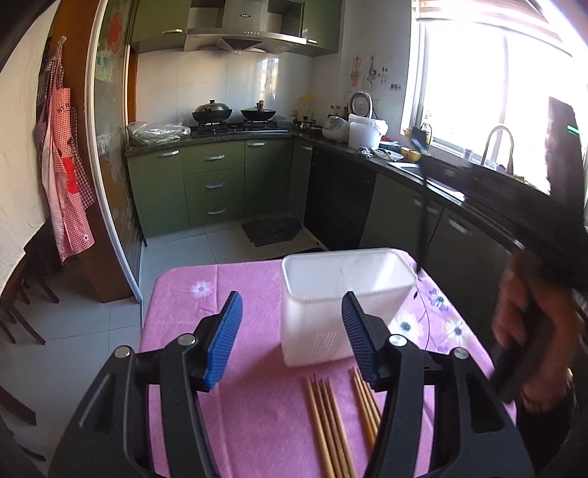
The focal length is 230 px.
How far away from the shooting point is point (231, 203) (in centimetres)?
176.1

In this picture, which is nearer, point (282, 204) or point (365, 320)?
point (365, 320)

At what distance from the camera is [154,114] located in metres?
1.450

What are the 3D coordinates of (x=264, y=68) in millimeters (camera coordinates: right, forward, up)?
(-256, 1689, 1646)

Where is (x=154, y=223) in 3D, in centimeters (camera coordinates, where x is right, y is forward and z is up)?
(-106.6, 152.5, 14.0)

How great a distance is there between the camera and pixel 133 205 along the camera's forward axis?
138.8 centimetres

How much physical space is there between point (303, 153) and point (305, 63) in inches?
47.56

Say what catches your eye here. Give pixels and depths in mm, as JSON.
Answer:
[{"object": "pink flowered cloth", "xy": [242, 415], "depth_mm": 216}, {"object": "white plastic holder", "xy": [315, 321], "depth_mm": 212}]

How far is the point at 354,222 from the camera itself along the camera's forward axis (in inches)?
51.24

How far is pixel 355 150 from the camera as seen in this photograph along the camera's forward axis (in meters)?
1.223

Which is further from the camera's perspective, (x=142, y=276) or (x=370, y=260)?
(x=142, y=276)

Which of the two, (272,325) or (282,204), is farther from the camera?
(282,204)

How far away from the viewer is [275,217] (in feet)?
6.685

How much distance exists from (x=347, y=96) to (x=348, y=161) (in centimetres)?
98.9

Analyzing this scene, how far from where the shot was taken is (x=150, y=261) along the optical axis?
56.76 inches

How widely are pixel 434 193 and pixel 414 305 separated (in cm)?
61.2

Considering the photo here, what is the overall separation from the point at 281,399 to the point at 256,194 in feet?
5.608

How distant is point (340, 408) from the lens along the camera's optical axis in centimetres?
23.1
